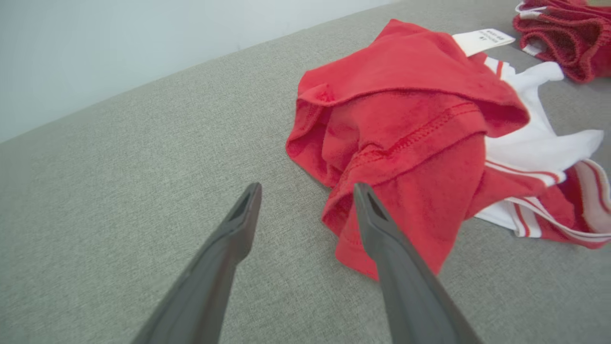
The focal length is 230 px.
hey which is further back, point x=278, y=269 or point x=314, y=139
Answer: point x=314, y=139
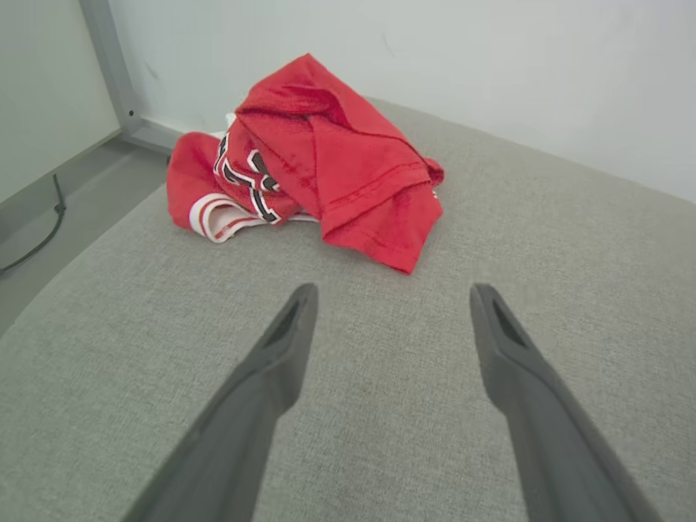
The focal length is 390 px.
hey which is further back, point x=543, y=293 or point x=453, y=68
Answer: point x=453, y=68
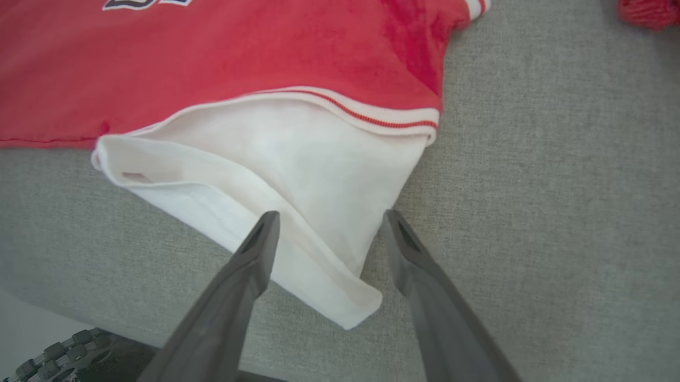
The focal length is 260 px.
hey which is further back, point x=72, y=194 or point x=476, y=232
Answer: point x=72, y=194
